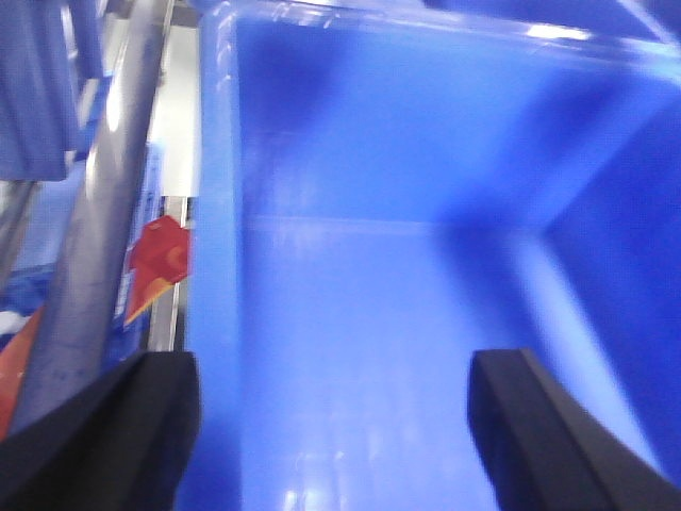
Q: Depth to point 470,246, please. Report lengths in cm. Tell me briefly.
A: The depth is 45.5 centimeters.
Q: Out of the metal post near 108,213 and point 135,99, which one is the farther away? Tell me briefly.
A: Looks like point 135,99.
Q: what is distance of point 538,112 to the camera
Report lengths in cm. Tell me briefly.
A: It's about 37.2 centimeters away.
Q: Please identify which of point 326,71 and point 461,327 is nearest the camera. Tell me briefly.
A: I'd say point 326,71.
Q: Quick check: how far is the metal post near 108,213 from point 461,327 in cm? Tell me briefly.
A: That's roughly 27.3 centimeters.
Q: Roughly how far is point 474,193 from point 470,246 in the actual scene in cm? Tell me briefly.
A: That's roughly 5.1 centimeters.
Q: Looking at this photo, what's the depth of point 372,342 in cm? Tell me briefly.
A: Roughly 37.6 centimeters.
Q: camera to point 474,193 distance pls
Report lengths in cm. Tell me briefly.
A: Roughly 43.1 centimeters from the viewpoint.
